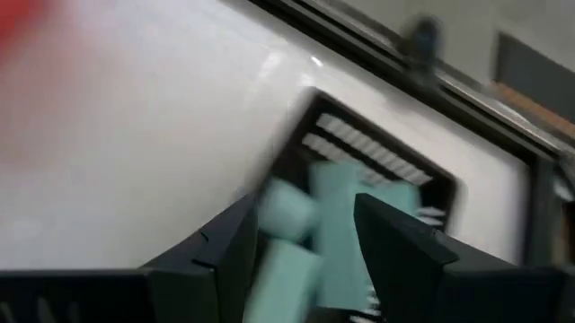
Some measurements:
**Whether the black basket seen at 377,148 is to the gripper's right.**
Yep

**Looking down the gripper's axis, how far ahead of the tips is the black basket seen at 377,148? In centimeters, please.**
8.4 cm

